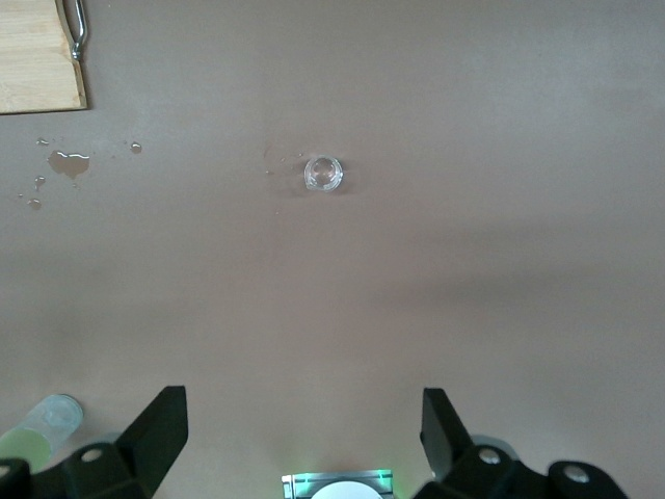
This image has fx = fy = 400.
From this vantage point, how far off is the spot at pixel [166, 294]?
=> 62.1 cm
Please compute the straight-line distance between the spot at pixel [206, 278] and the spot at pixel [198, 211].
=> 10.3 cm
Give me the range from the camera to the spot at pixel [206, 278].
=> 61.5 cm
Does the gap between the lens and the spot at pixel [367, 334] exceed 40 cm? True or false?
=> true
